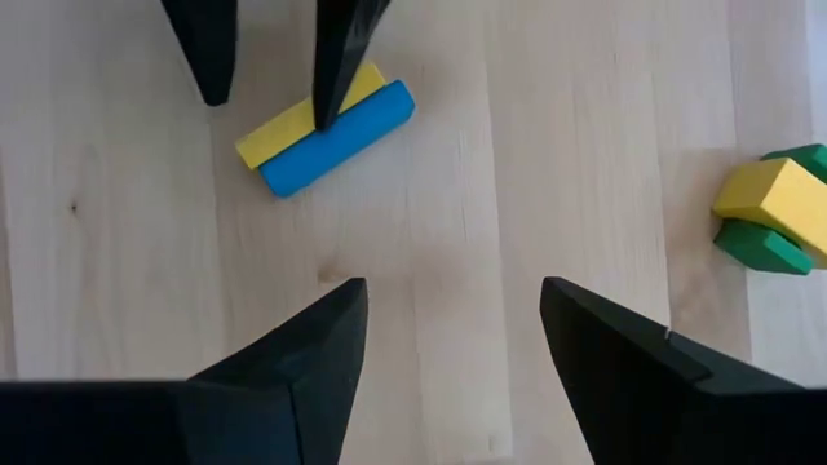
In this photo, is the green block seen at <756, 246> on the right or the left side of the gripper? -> right
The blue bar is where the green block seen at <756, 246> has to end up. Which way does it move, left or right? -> left
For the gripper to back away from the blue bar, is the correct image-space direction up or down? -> down
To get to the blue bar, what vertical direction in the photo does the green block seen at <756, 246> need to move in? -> up
